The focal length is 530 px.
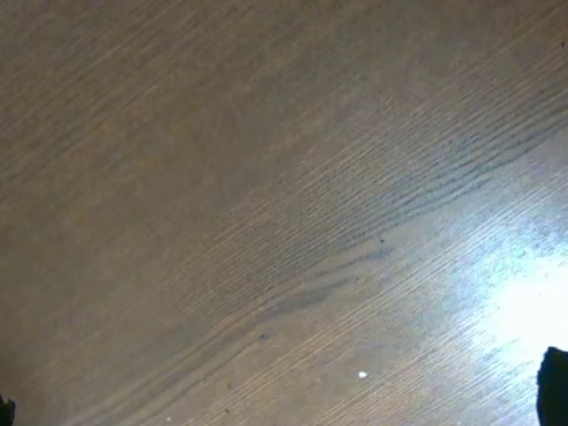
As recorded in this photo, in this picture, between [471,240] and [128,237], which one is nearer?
[128,237]

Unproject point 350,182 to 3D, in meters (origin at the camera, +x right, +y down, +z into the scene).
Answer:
(0.041, -0.019, 0.331)

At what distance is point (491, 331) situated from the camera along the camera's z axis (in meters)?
0.359

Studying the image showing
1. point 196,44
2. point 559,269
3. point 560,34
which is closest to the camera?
point 196,44

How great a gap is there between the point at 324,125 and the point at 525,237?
15.0 cm

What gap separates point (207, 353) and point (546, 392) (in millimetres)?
281

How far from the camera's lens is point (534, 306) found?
359 millimetres

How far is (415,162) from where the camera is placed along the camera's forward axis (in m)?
0.332

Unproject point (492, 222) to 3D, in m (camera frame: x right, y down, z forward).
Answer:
(0.132, 0.006, 0.345)

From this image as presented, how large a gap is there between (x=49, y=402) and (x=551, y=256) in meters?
0.342

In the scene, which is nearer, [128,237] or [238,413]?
[128,237]

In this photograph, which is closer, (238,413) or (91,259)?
(91,259)

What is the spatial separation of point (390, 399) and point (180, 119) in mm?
231

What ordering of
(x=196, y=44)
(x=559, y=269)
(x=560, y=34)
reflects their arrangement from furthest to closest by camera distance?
(x=559, y=269) → (x=560, y=34) → (x=196, y=44)

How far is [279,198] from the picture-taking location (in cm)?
32.8

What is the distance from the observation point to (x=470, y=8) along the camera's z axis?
0.319 m

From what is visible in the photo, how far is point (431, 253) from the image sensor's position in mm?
345

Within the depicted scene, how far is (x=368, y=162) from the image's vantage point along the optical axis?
330 mm

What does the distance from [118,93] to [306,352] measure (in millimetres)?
203

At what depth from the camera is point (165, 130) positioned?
1.029 feet

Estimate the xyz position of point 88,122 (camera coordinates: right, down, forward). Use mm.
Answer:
(-119, -55, 308)

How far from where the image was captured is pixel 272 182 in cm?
32.6

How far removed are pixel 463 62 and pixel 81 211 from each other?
0.251m
